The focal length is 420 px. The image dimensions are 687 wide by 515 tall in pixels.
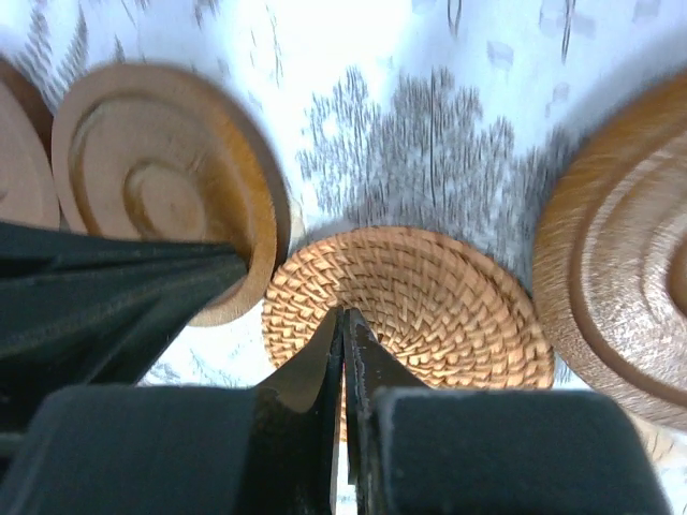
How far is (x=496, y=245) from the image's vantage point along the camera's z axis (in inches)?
5.27

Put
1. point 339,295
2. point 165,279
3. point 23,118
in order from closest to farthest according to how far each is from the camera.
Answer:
point 165,279 < point 339,295 < point 23,118

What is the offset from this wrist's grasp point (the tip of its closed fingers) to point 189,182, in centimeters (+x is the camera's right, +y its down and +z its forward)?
(-5.9, -4.9, 0.9)

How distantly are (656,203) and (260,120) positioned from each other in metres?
0.122

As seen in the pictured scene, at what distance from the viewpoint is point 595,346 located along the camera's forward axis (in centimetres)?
12.9

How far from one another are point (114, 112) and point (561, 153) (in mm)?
154

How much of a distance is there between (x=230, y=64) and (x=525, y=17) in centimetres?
9.2

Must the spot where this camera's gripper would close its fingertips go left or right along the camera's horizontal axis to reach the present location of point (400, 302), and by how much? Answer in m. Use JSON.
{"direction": "right", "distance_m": 0.019}

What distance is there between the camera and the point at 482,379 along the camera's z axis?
14.0 cm

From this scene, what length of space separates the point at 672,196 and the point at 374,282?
87 mm

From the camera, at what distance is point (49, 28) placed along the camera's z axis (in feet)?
0.530

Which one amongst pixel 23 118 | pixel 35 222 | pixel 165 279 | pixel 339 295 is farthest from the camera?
pixel 35 222

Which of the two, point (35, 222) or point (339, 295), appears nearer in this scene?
point (339, 295)

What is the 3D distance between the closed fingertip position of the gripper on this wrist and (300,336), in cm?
2.5

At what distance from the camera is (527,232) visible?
5.07 inches

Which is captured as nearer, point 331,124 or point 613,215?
point 613,215

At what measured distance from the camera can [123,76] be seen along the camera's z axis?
5.78 inches

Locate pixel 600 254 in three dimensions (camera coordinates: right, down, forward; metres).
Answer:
(0.072, -0.002, 0.119)

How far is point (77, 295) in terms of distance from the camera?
10.9cm

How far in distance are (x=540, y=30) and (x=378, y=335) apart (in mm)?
103

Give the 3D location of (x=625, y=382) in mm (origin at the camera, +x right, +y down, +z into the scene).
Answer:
(86, 37, 128)

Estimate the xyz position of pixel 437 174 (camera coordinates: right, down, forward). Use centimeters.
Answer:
(2.8, -2.8, 13.2)

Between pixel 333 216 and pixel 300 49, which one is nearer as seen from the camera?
pixel 300 49

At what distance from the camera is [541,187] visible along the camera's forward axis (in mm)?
122

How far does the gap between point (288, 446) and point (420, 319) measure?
10.5 centimetres

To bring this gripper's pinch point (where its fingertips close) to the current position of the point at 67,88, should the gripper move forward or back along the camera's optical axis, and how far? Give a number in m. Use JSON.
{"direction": "forward", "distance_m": 0.022}

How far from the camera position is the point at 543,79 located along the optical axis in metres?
0.111
